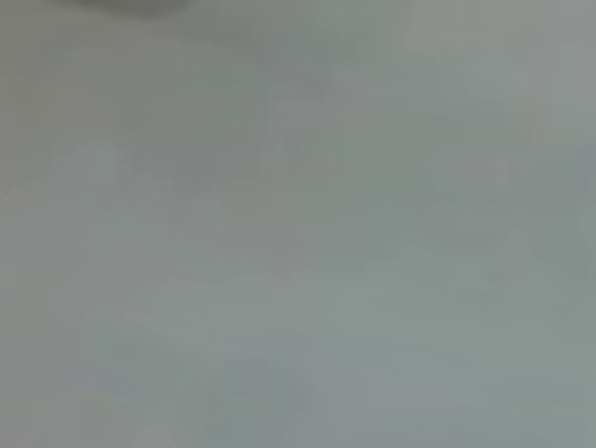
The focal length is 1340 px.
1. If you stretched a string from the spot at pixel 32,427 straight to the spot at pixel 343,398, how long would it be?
They're about 0.097 m apart.
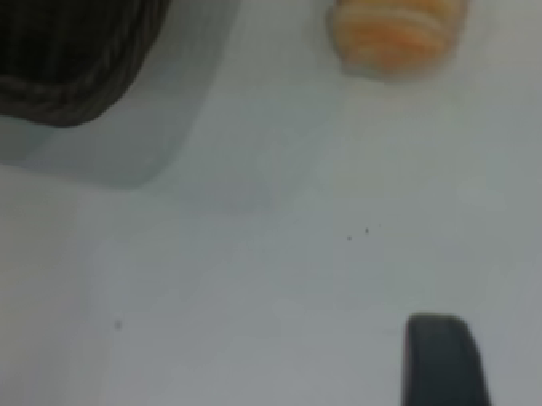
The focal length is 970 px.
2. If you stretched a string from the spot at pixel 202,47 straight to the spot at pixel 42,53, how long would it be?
They're about 0.077 m apart.
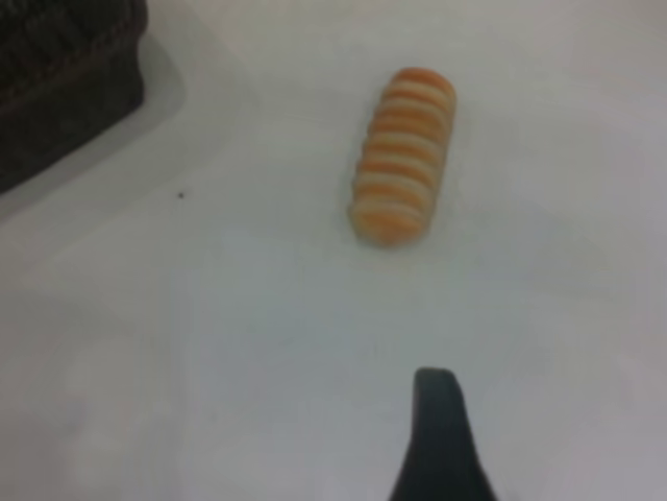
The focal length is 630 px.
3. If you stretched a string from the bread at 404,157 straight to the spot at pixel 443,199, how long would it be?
They're about 0.053 m apart.
